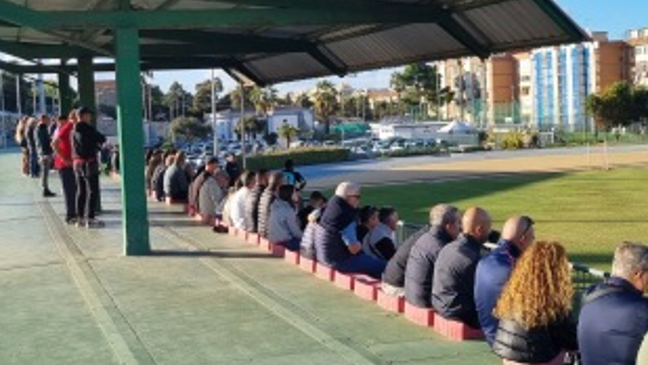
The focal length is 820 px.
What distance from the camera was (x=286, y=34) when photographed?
1581cm

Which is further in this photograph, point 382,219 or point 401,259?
point 382,219

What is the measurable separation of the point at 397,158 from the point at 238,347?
5260 cm

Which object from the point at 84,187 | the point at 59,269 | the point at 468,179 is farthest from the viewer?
the point at 468,179

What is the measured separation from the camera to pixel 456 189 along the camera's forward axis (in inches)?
1282

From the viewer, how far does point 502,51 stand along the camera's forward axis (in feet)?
39.5

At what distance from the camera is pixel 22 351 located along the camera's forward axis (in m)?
6.24

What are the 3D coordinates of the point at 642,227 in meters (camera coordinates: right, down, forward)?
(7.40, 1.03, 19.92)

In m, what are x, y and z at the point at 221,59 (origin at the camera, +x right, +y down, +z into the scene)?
(-2.46, -2.94, 19.41)

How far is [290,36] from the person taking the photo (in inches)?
628

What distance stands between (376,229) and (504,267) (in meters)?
3.89

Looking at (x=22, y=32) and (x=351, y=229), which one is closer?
(x=351, y=229)

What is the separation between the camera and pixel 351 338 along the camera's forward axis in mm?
6457

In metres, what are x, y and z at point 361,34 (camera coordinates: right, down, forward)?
(0.66, -2.63, 14.55)

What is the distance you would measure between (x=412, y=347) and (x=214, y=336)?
5.09ft

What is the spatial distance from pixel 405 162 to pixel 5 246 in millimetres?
43862

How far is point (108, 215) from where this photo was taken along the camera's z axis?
13711 millimetres

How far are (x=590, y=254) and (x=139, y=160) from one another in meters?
9.36

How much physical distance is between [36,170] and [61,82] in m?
3.73

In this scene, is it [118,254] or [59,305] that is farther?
[118,254]

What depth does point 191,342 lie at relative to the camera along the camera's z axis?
251 inches

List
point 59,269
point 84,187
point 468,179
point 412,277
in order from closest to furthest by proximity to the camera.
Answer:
point 412,277, point 59,269, point 84,187, point 468,179

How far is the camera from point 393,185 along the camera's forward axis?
35406 mm
